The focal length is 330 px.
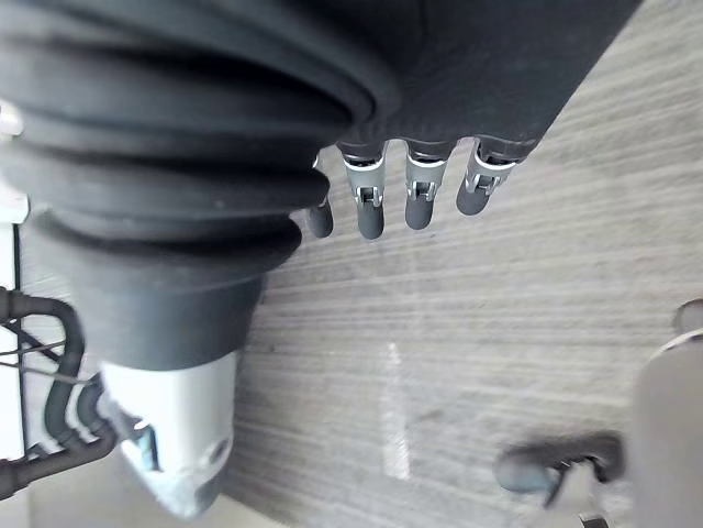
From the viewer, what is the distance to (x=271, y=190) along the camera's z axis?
0.07 m

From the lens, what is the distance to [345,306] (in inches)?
29.52

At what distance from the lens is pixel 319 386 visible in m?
0.80

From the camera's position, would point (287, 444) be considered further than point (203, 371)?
Yes

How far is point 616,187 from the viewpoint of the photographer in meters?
0.48

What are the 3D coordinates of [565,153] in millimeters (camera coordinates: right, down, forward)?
(344, -192, 515)

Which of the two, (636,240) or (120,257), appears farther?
(636,240)

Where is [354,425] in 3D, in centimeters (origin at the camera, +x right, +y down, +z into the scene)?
(2.5, 33.2, 74.7)

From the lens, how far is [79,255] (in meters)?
0.06

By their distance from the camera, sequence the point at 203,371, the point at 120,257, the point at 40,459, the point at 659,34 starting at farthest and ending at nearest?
the point at 40,459 → the point at 659,34 → the point at 203,371 → the point at 120,257

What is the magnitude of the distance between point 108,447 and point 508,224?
3.418ft

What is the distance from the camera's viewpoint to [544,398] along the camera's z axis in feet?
1.78

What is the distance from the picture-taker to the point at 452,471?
0.63 metres

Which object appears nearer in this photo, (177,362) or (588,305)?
(177,362)

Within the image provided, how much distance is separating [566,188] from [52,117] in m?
0.62

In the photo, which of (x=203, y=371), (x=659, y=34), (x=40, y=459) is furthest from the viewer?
(x=40, y=459)

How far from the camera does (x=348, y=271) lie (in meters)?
0.74

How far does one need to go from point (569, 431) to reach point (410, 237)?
0.42 meters

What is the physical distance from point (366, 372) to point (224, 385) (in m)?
0.62

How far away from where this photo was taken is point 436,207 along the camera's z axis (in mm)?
626

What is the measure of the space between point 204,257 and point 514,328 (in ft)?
1.95

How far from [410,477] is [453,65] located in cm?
76.6

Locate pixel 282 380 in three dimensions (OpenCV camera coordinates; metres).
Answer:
(-0.157, 0.268, 0.867)
